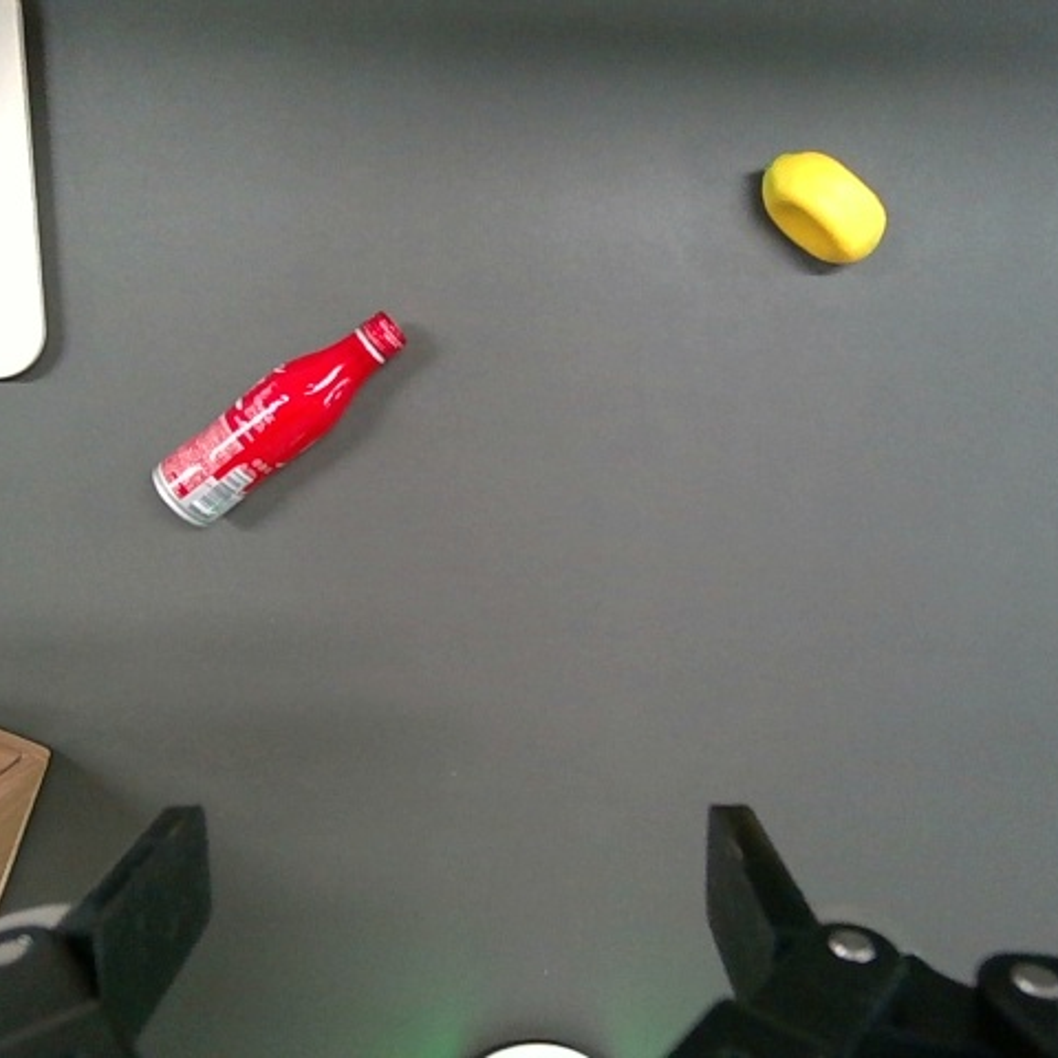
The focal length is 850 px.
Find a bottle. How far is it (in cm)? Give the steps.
Position in the image: (303, 397)
Edge pixels: (169, 506), (396, 324)
Apparent span = √((396 - 169)² + (506 - 324)²) = 291 px
Actual span ≈ 19.6 cm
Depth = focal length × actual span / apparent span = 850 × 19.6 / 291 = 57.3 cm
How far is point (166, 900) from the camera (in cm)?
12.3
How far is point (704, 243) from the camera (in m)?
0.577
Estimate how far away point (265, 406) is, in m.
0.547
